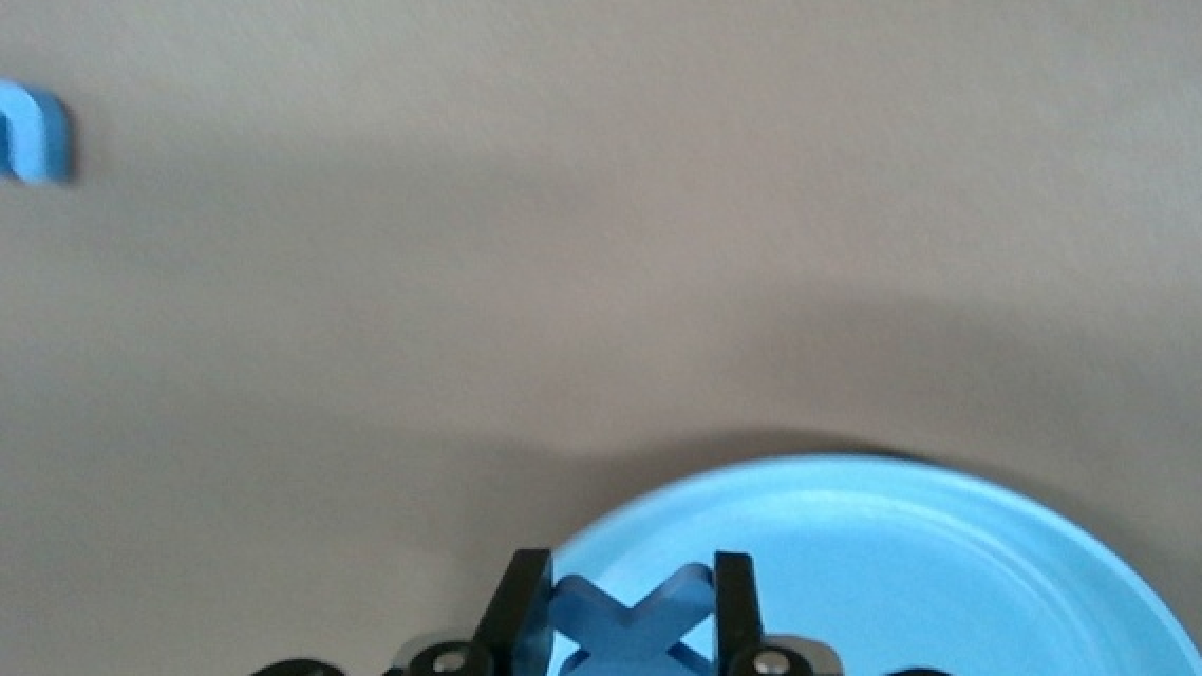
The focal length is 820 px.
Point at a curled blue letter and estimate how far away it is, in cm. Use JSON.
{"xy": [34, 134], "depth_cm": 20.5}
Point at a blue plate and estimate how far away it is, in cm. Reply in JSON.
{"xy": [898, 562], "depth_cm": 21.3}
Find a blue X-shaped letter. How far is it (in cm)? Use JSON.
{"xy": [630, 643], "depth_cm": 15.4}
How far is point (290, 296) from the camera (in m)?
0.22
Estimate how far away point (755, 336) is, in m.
0.21
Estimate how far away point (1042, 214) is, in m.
0.20
